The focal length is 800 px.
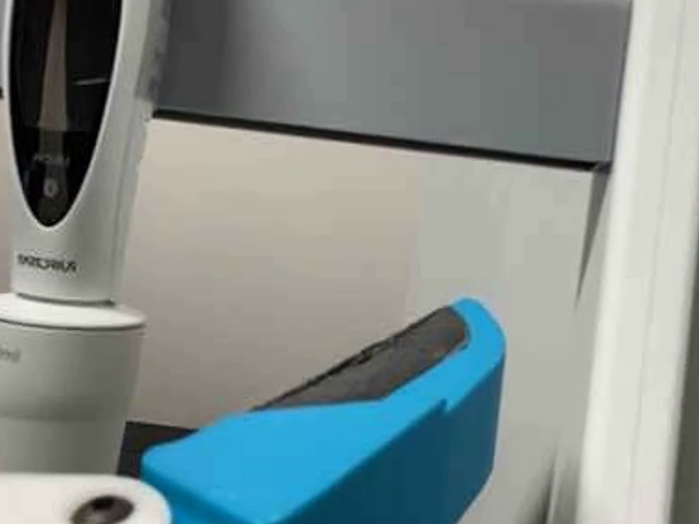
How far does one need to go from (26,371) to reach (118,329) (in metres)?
0.02

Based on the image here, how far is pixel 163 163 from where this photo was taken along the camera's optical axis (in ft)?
2.92

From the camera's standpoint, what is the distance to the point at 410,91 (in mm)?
193

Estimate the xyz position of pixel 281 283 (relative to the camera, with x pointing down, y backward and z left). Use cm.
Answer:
(2.4, -90.7, 7.7)

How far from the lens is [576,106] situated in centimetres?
18.8

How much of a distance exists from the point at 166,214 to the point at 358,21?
0.74m

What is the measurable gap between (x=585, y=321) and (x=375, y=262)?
697mm

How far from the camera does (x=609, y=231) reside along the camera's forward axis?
0.18m

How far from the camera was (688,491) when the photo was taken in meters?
0.22

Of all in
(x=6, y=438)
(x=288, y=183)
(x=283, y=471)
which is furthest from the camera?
(x=288, y=183)

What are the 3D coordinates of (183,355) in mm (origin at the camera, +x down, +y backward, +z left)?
(107, -933, 190)

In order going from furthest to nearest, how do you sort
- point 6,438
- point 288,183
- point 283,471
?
point 288,183 > point 6,438 > point 283,471

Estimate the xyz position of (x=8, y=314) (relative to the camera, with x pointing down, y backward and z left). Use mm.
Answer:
(11, -170, 71)

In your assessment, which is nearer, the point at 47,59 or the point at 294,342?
the point at 47,59

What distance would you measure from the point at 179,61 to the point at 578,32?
0.318 ft

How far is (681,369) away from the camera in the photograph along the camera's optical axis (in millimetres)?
178

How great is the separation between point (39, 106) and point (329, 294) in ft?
2.40

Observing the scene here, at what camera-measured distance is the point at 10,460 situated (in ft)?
0.57

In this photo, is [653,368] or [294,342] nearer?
[653,368]

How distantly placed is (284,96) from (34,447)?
0.10 m

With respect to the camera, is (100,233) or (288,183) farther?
(288,183)

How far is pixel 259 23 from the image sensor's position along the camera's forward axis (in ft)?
0.64

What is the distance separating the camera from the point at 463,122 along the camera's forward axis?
0.627ft
